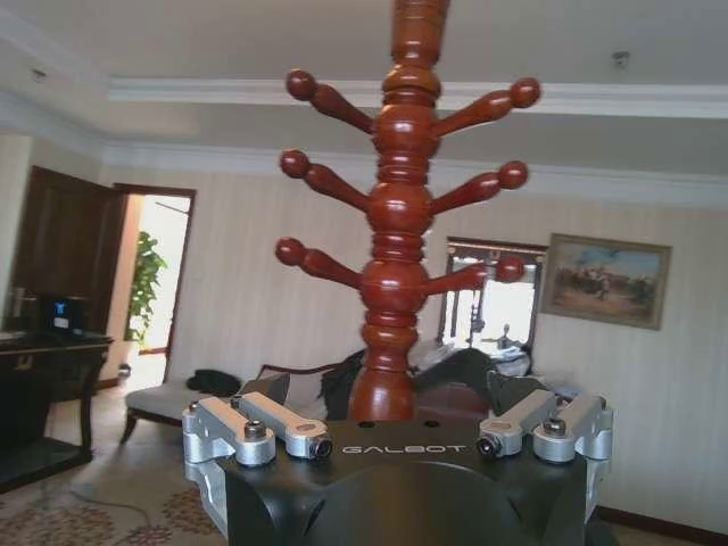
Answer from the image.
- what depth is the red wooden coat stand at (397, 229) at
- Around 52 centimeters.
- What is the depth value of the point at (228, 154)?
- Around 418 centimeters.
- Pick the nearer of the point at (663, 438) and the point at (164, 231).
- The point at (663, 438).
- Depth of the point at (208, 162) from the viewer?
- Around 422 centimeters.
